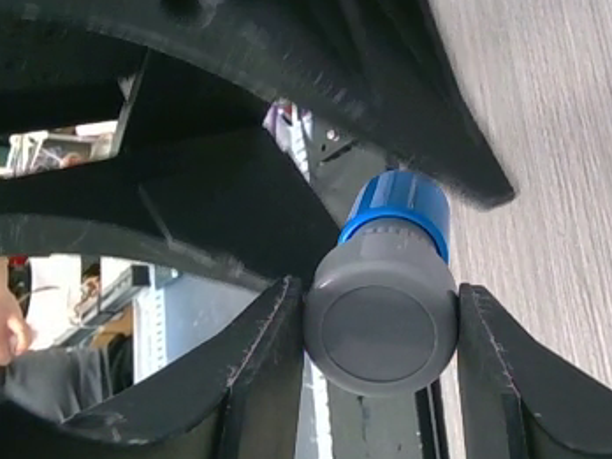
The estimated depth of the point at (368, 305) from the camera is 13.7 cm.
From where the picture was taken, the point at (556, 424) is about 6.9 cm away.
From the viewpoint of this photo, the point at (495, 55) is 42.0 cm away.
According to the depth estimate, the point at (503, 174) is 15.0 cm from the camera.
